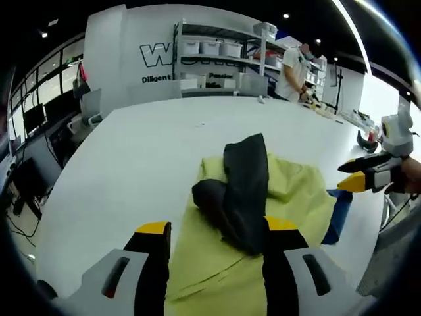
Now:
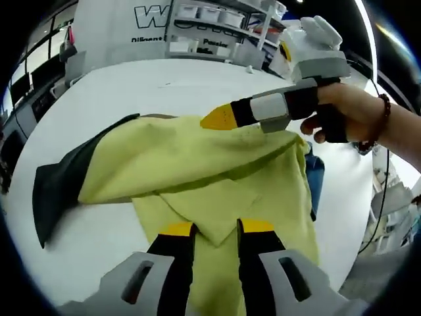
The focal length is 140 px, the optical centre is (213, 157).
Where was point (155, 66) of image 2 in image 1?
[179, 107]
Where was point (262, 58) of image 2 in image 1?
[267, 84]
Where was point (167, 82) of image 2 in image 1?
[200, 122]
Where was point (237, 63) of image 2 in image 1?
[246, 94]
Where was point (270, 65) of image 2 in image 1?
[276, 90]
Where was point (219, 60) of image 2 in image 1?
[228, 93]
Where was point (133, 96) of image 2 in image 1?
[177, 136]
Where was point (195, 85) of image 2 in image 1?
[224, 123]
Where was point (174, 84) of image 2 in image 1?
[207, 124]
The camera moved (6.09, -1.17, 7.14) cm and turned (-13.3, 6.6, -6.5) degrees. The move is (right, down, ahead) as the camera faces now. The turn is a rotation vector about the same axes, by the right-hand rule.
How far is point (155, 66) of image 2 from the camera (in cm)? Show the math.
In image 1: (179, 107)
Lens distortion: too large to triangulate
Depth by eye ~ 52.4 cm
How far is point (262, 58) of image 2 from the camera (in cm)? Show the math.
In image 1: (267, 84)
Lens distortion: too large to triangulate
Depth by eye ~ 182.1 cm
